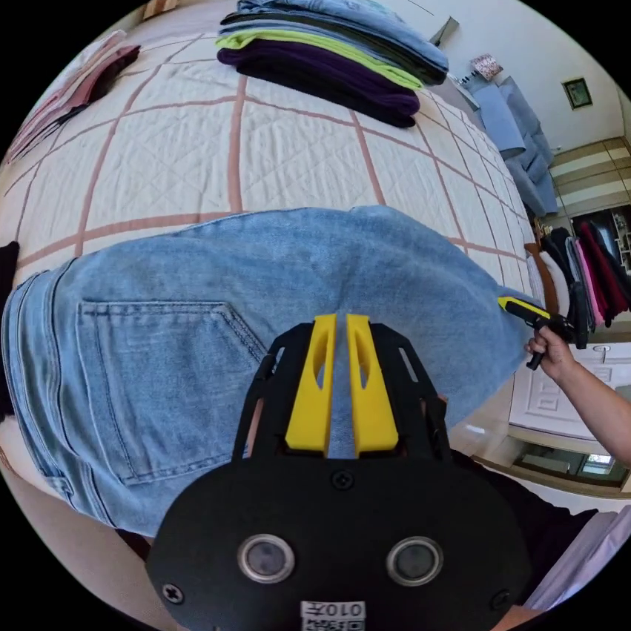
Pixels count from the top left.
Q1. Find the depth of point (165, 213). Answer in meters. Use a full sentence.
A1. The range from the camera to point (165, 213) is 0.16 m.

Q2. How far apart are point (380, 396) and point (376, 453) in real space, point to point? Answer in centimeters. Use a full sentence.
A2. A string stretched from point (380, 396) to point (376, 453) would measure 2 cm.

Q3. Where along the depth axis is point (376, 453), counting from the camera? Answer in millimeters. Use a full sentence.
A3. Relative to the camera, point (376, 453) sits at a depth of 58 mm.

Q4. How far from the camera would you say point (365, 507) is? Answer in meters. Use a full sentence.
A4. Point (365, 507) sits 0.04 m from the camera.

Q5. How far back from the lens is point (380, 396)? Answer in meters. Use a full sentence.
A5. Point (380, 396) has a depth from the camera of 0.07 m.

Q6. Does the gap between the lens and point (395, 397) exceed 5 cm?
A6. Yep

